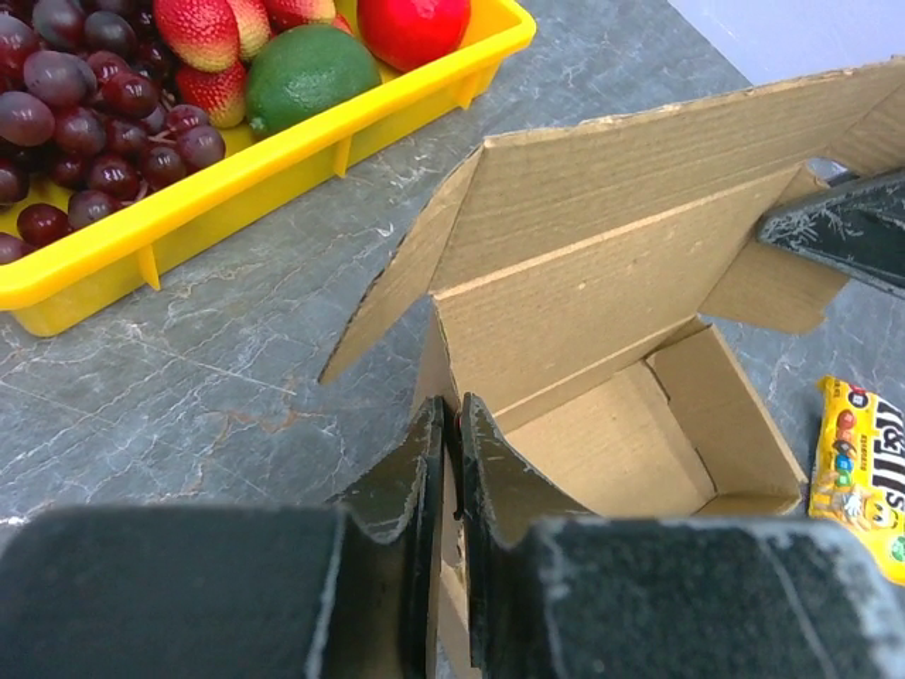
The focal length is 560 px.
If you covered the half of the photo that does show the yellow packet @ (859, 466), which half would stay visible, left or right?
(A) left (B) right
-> (A)
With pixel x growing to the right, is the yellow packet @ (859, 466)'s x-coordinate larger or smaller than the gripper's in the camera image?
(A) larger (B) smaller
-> (A)
